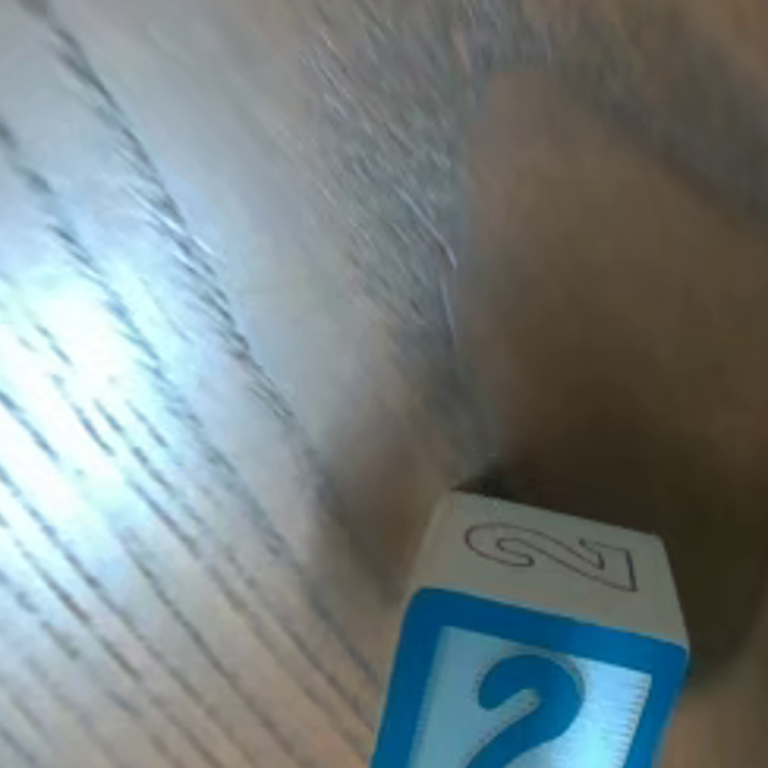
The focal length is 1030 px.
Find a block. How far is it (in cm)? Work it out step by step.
Location: (546, 640)
Edges: (398, 646), (670, 714)
Size in pixels = √((670 − 398)² + (714 − 646)²) = 280 px
Real size ≈ 2.9 cm
Depth = focal length × real size ÷ size in pixels = 1030 × 2.9 ÷ 280 = 10.7 cm
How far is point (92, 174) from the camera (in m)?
0.125
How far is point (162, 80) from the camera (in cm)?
12.0
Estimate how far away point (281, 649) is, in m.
0.143
